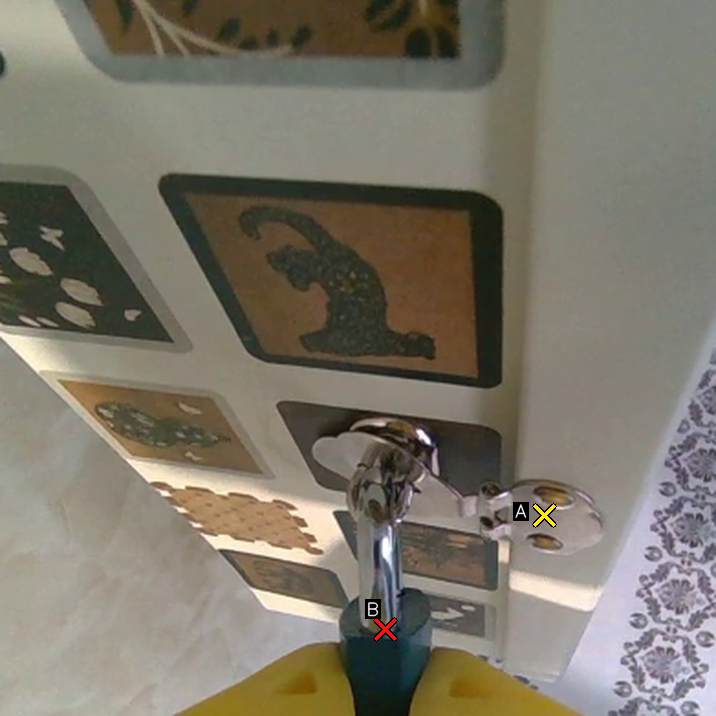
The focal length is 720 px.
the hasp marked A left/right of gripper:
Right.
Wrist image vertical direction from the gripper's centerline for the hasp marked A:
Up.
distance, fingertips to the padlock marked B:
1.7 cm.
